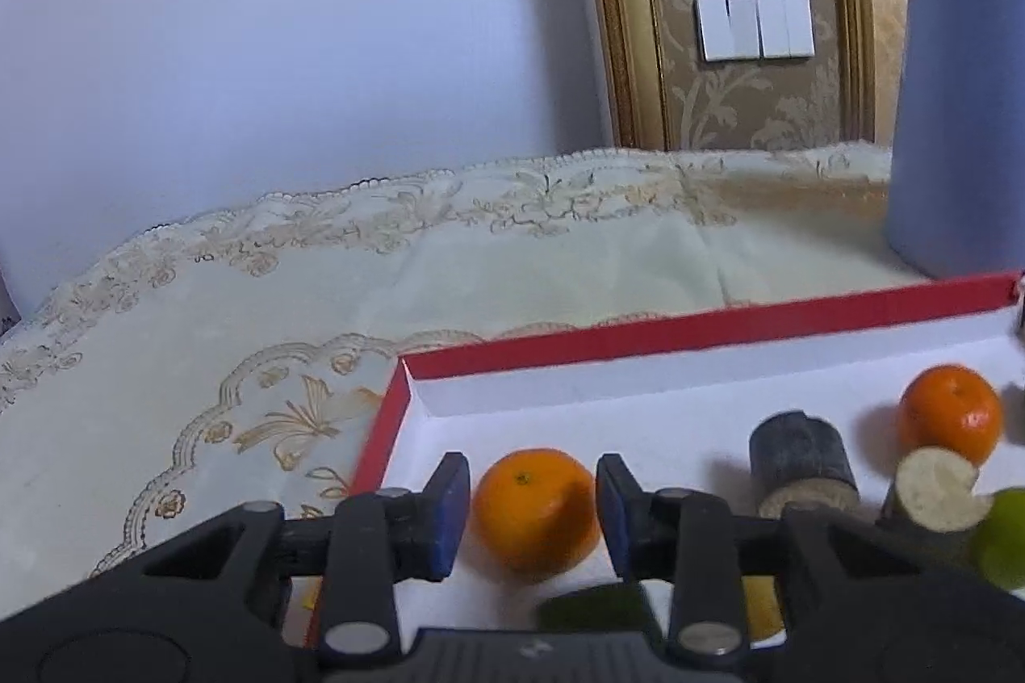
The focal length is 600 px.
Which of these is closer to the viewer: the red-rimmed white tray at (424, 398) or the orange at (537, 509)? the orange
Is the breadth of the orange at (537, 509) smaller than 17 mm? no
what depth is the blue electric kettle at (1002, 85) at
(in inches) 9 in
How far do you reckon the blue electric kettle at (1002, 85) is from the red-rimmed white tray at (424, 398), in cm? 34 cm
